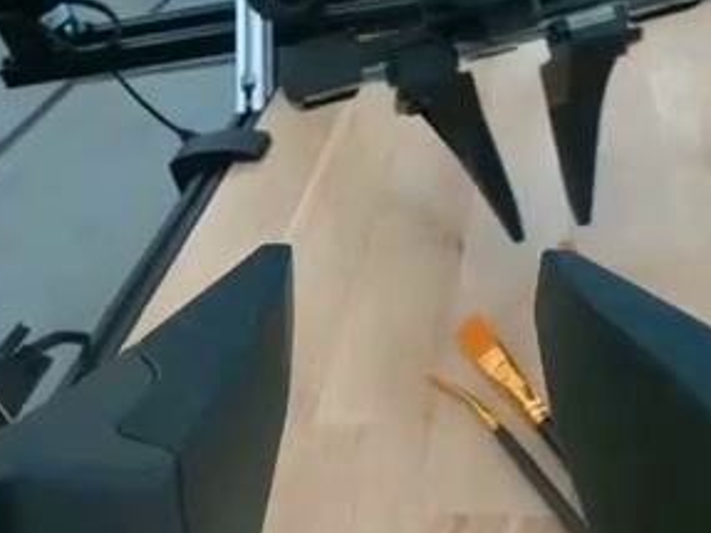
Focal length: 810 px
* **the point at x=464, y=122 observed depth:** 0.310 m
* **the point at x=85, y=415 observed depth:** 0.064 m
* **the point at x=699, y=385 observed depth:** 0.070 m
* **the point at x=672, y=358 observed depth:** 0.075 m
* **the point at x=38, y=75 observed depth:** 0.687 m
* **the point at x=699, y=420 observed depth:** 0.068 m
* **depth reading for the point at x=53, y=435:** 0.061 m
